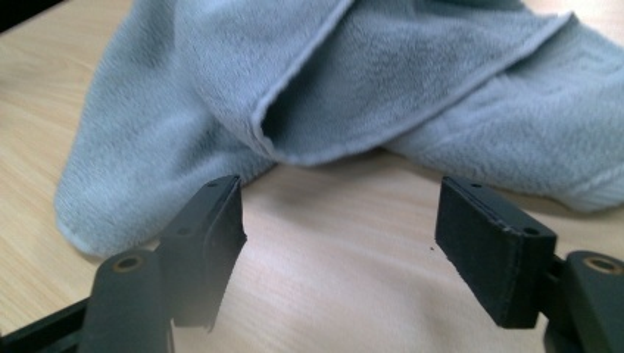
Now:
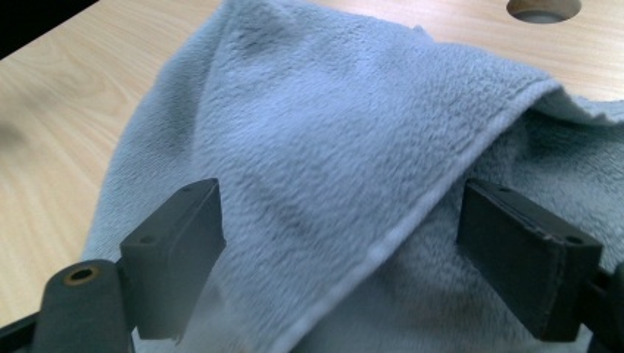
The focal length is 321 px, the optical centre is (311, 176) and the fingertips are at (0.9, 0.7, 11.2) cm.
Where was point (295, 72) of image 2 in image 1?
out of view
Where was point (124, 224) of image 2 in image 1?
[111, 124]
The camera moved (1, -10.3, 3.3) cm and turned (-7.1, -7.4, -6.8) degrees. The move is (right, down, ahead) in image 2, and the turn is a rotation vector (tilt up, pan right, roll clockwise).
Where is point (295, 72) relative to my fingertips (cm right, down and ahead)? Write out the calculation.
Match in image 1: out of view, so can't triangulate
Depth by eye ≈ 16.8 cm
Right of the camera = (x − centre x) × depth / focal length = (295 − 311) × 16.8 / 321 = -0.8 cm
Down from the camera = (y − centre y) × depth / focal length = (72 − 176) × 16.8 / 321 = -5.4 cm
From the fingertips = (right, down, depth) − fingertips = (-0.8, -5.4, 16.8) − (0.9, 0.7, 11.2) = (-1.7, -6.1, 5.6) cm
Between the fingers? no
